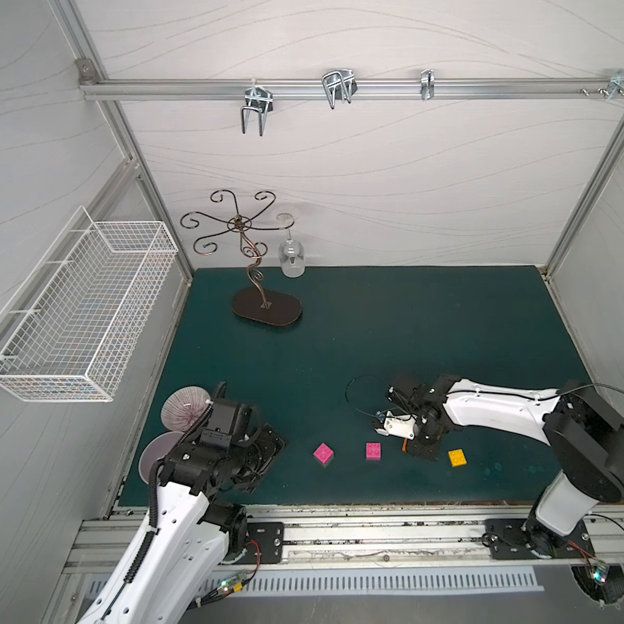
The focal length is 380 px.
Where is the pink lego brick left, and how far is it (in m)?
(324, 454), 0.825 m
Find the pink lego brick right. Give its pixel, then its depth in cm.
(373, 450), 85.3 cm
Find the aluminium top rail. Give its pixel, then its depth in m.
(89, 89), 0.788 m
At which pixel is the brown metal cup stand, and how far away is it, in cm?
(258, 304), 111.6 cm
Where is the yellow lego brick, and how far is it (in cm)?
(457, 456), 85.6 cm
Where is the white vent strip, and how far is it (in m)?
(254, 582), 0.712 m
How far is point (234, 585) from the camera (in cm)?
69.2
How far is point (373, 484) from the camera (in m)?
0.833
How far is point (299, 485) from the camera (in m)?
0.825
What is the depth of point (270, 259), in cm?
97.6
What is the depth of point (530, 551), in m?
0.739
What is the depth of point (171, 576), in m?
0.542
